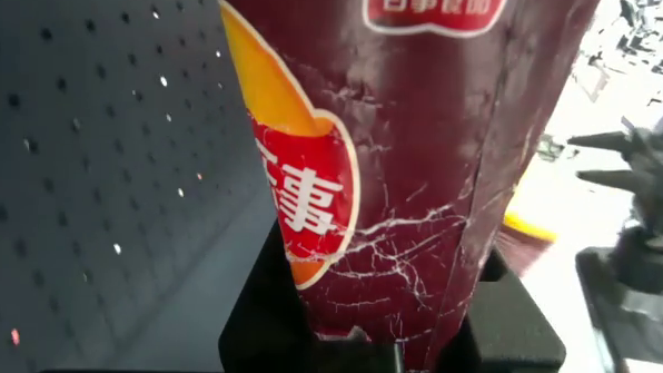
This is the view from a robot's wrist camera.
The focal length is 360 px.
Need the farther of the can at (407, 150) and point (162, 21) from the camera. Answer in JSON.
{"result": "point (162, 21)"}
Need the farther of point (91, 155) and point (574, 263) from the camera. Answer in JSON.
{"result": "point (574, 263)"}
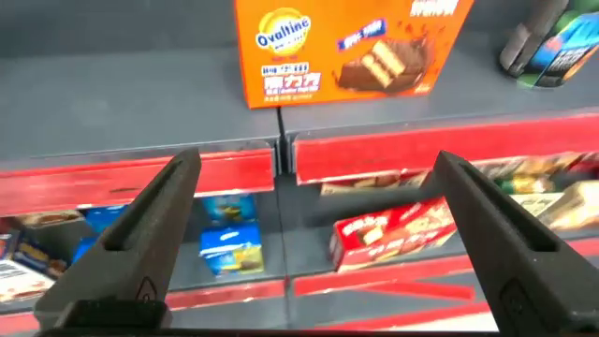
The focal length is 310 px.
Need the farther of point (476, 300) and the orange box at (342, 51) from the camera. Answer in JSON.
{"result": "point (476, 300)"}
Need the farther of point (388, 278) and point (202, 64) from the camera. Answer in JSON.
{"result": "point (388, 278)"}
